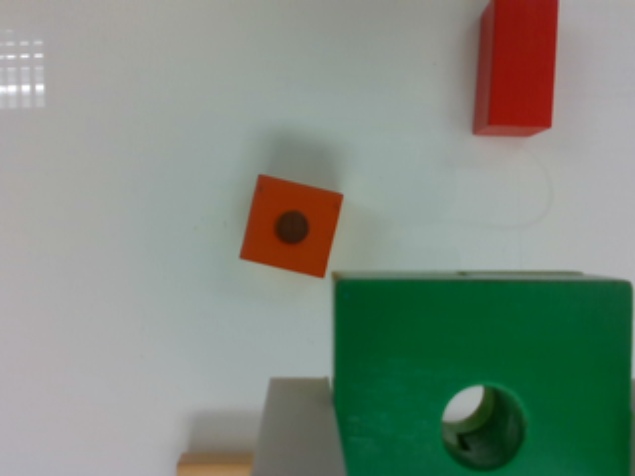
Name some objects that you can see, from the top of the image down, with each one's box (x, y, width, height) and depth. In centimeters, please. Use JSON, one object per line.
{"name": "red block", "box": [474, 0, 84, 137], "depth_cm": 26.3}
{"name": "orange cube", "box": [240, 175, 103, 103], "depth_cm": 26.1}

